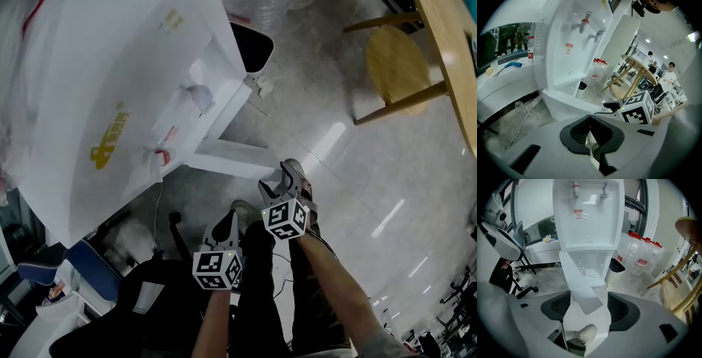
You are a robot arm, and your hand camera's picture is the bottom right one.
Q1. Under 11 centimeters from the camera, point x=569, y=232?
A1. No

Q2. Camera distance of point x=621, y=266? (in cm) A rough figure will do. Tell me briefly.
A2. Relative to the camera, point x=621, y=266 sits at a depth of 50 centimeters.

Q3. Compute the depth of point x=547, y=278 in camera coordinates. (in cm) A rough figure will do. Tell me briefly.
A3. Point x=547, y=278 has a depth from the camera of 59 centimeters.

